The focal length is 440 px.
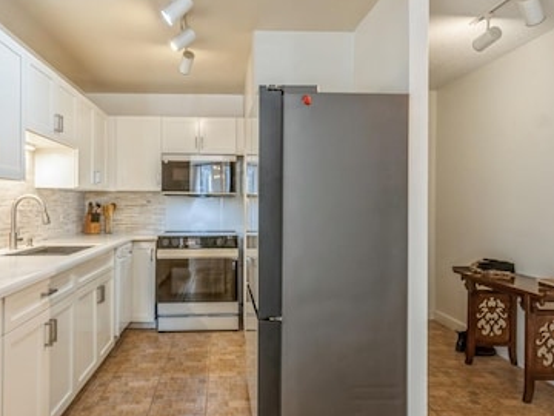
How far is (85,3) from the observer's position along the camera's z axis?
2.67 metres

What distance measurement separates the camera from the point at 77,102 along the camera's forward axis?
11.2 feet

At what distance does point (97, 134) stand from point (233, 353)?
231 cm

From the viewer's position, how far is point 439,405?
2768 mm

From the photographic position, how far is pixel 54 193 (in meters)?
3.67

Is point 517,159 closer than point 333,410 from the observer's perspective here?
No

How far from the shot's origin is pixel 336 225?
2.23 m

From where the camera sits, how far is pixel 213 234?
4.47 meters

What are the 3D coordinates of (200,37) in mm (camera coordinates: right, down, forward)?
(-583, -1270, 3277)

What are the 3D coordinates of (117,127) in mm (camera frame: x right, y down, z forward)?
(-1642, -826, 4381)

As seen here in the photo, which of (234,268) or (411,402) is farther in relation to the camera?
(234,268)

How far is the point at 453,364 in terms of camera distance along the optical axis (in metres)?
3.46

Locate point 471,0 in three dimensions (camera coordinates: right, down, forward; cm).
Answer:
(113, -121, 275)

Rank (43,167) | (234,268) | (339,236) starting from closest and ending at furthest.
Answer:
(339,236) < (43,167) < (234,268)

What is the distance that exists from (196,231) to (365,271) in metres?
2.78

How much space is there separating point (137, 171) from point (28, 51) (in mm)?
2007

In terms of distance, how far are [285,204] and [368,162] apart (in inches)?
18.1

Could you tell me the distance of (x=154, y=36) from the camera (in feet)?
10.5

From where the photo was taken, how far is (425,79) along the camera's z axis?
2317mm

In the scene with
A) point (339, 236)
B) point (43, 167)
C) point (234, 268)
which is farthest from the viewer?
point (234, 268)

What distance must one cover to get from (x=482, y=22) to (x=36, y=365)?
333 centimetres

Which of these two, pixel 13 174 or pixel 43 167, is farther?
pixel 43 167

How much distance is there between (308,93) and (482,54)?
213 cm
